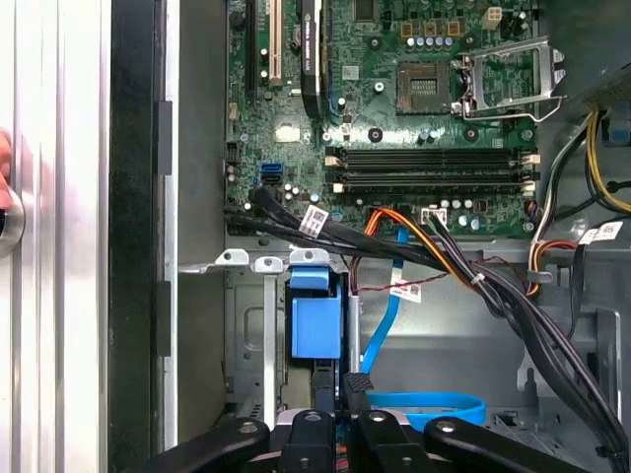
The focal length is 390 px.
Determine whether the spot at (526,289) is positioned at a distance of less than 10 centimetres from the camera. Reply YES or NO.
NO.

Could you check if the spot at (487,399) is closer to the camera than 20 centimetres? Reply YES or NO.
NO.

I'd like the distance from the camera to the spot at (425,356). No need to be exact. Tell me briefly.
Somewhere near 32 centimetres.

